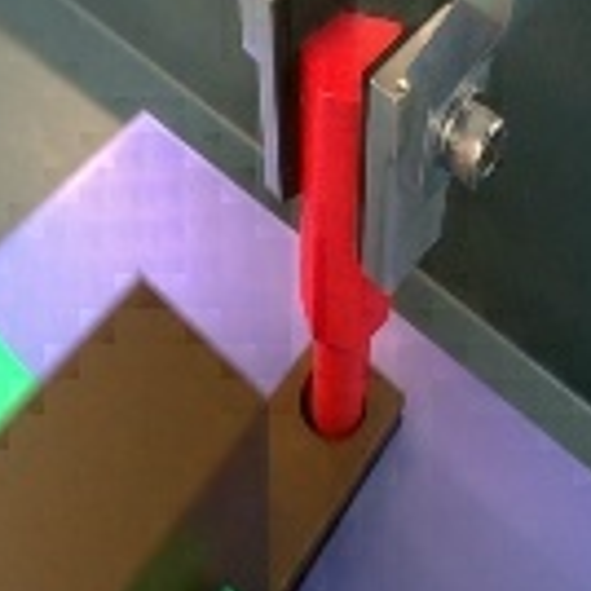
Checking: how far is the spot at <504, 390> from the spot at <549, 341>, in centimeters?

2.3 cm

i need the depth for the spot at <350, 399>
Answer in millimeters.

181 mm

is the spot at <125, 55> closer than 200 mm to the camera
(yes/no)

No

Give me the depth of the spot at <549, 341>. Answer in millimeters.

274 mm

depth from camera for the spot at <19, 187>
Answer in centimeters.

31.6 cm

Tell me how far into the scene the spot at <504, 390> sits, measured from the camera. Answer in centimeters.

27.3 cm

